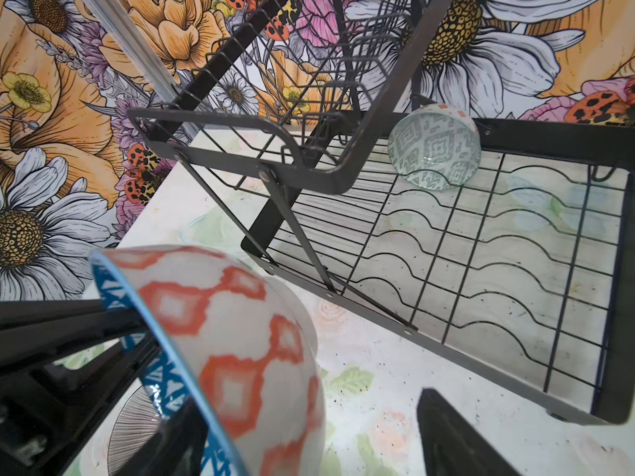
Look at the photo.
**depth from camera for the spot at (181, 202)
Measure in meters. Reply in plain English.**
From where the picture was taken, the spot at (181, 202) is about 0.601 meters away.

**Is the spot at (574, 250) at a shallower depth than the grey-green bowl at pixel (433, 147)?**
Yes

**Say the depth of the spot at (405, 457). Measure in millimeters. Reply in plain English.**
The depth of the spot at (405, 457) is 264 millimeters.

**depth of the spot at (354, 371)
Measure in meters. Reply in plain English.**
The spot at (354, 371) appears at a camera distance of 0.318 meters.

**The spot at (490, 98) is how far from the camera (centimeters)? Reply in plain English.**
The distance between the lens and the spot at (490, 98) is 42.4 centimeters.

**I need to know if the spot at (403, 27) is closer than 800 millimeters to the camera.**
Yes

